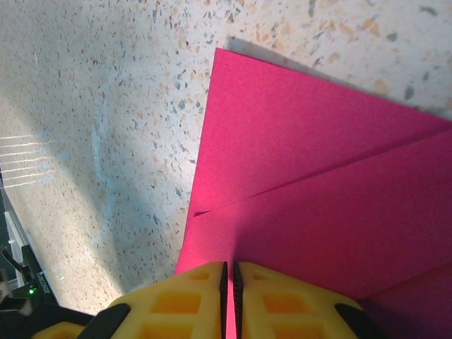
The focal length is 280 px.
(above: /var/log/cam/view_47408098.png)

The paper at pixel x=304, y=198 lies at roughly seven centimetres from the camera.
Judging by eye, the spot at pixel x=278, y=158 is seven centimetres from the camera.
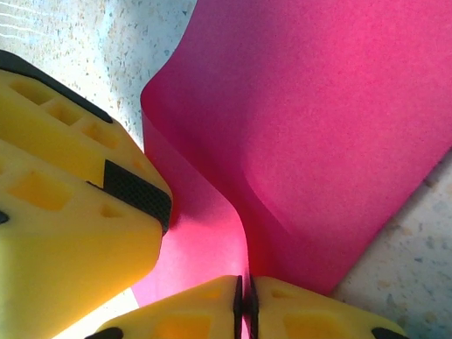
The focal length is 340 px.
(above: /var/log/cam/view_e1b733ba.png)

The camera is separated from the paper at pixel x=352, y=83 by seven centimetres.
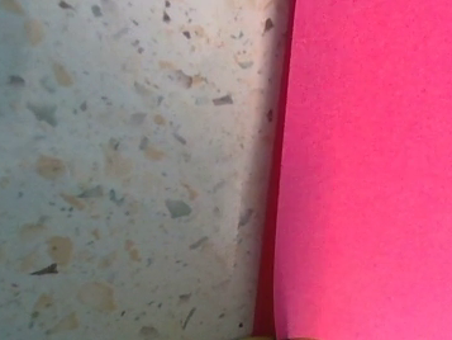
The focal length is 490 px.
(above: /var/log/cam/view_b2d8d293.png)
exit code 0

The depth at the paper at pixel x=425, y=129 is ten centimetres.
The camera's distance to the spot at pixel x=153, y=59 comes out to seven centimetres.
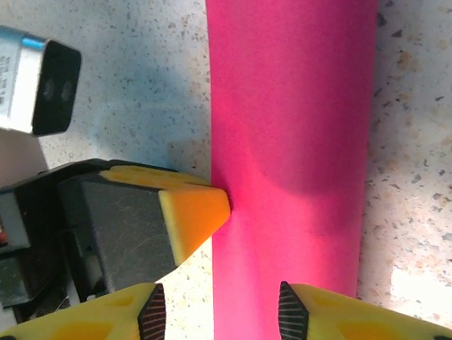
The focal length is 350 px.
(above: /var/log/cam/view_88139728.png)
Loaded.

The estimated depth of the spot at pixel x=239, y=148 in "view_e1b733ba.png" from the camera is ten centimetres.
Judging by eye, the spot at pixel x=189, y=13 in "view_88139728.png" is seventeen centimetres from the camera.
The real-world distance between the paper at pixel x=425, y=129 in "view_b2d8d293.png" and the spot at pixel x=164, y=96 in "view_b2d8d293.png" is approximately six centimetres.
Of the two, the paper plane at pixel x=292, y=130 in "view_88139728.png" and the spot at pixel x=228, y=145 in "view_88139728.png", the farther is the spot at pixel x=228, y=145 in "view_88139728.png".
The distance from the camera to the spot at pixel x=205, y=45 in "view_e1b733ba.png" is eleven centimetres.
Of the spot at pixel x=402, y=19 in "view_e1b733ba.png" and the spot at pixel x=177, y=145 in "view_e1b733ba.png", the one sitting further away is the spot at pixel x=177, y=145 in "view_e1b733ba.png".
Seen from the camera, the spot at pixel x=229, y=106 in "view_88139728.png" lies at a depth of sixteen centimetres.
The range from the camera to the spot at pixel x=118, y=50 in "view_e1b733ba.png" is seventeen centimetres.
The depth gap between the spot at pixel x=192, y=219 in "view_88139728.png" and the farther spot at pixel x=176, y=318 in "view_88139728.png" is nine centimetres.
